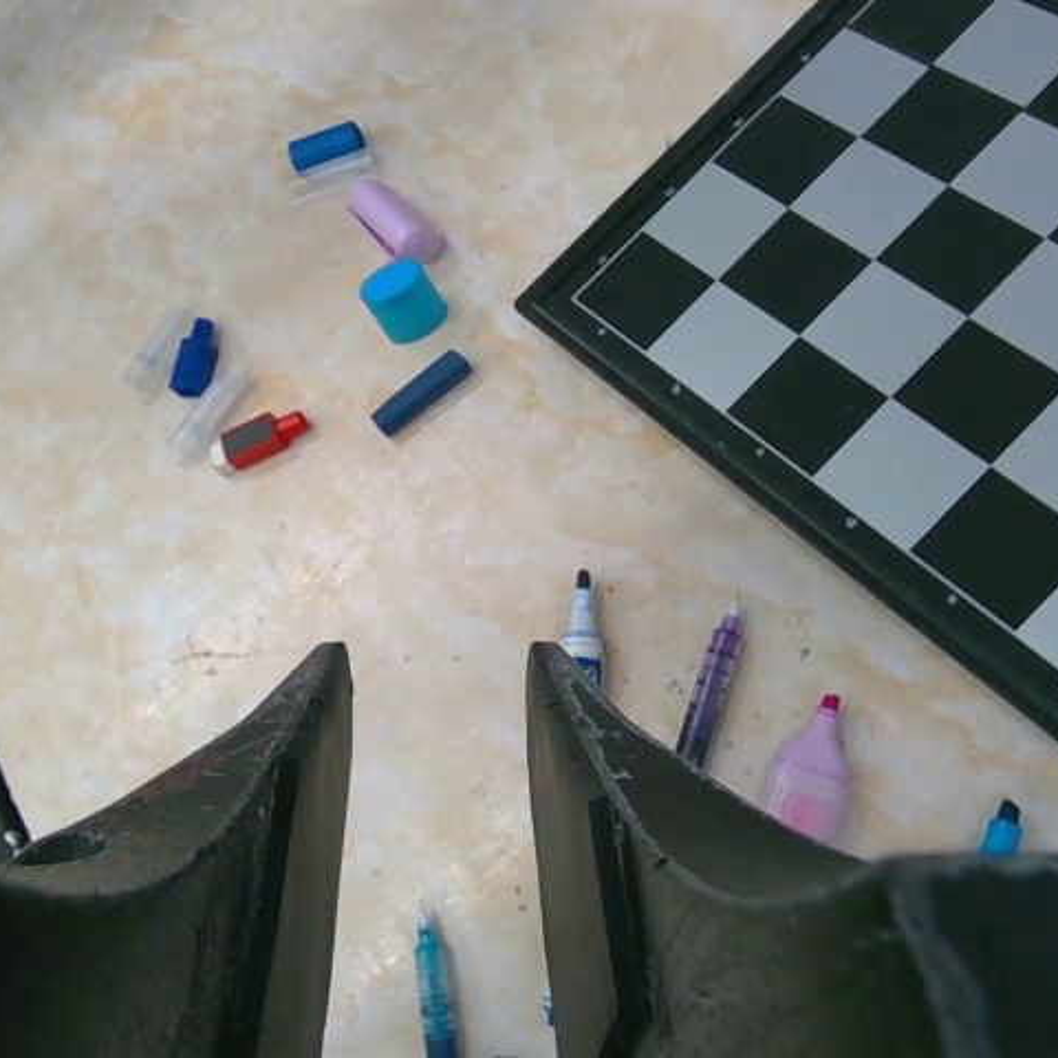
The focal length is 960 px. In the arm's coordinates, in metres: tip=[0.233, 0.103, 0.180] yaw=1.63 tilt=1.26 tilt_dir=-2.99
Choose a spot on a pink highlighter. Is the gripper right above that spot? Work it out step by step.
Pink highlighter: at (805, 792)
Where the gripper would land: (596, 793)
Offset right in the image ≈ 0.062 m
Offset up in the image ≈ -0.004 m
Image right, in the arm's axes = (cos(yaw), sin(yaw)) = (cos(1.63), sin(1.63)) = (-0.059, 0.998)
Image up, in the arm's axes = (-sin(yaw), cos(yaw)) = (-0.998, -0.059)
Move = offset right × image right + offset up × image up = 0.062 × (-0.059, 0.998) + (-0.004) × (-0.998, -0.059) = (0.000, 0.062) m
Target = tip + move = (0.233, 0.103) + (0.000, 0.062) = (0.233, 0.165) m
Length of the move = √(0.000² + 0.062²) = 0.062 m
Lined up (within 0.02 m)? 0.062 ≥ 0.02, so no
